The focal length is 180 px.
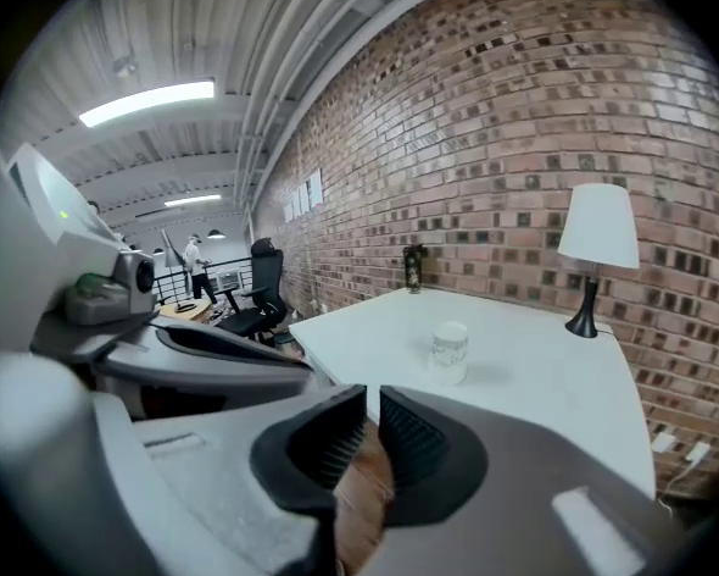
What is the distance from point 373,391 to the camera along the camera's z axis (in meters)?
0.279

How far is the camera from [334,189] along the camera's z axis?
129.3cm

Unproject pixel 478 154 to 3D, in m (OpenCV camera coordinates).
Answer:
(0.422, -0.491, 0.508)

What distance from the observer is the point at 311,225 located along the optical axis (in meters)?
1.728

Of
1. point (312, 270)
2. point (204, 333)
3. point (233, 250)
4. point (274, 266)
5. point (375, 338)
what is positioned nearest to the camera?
point (204, 333)

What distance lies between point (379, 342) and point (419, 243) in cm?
56.4

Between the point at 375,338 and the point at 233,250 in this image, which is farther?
the point at 233,250

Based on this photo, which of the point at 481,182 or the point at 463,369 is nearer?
the point at 463,369

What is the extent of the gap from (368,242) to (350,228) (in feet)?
0.691

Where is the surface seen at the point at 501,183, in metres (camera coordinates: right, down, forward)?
(0.476, -0.361, 0.478)

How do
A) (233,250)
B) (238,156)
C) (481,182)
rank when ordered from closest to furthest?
(481,182) < (238,156) < (233,250)

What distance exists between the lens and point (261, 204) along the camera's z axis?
3.755 m

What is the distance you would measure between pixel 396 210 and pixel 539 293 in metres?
0.717

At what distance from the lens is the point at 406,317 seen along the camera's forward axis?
0.541 meters

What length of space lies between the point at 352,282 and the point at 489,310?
3.126ft

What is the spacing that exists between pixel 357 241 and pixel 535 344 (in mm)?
1069

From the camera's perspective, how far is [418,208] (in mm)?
777

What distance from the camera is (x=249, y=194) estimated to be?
13.235 feet

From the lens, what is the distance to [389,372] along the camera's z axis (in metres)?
0.319

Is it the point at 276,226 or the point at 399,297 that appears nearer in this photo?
the point at 399,297

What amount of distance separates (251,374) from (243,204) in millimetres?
5516

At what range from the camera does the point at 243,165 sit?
8.782ft

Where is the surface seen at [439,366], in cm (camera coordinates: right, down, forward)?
(12.8, 12.7, 26.6)
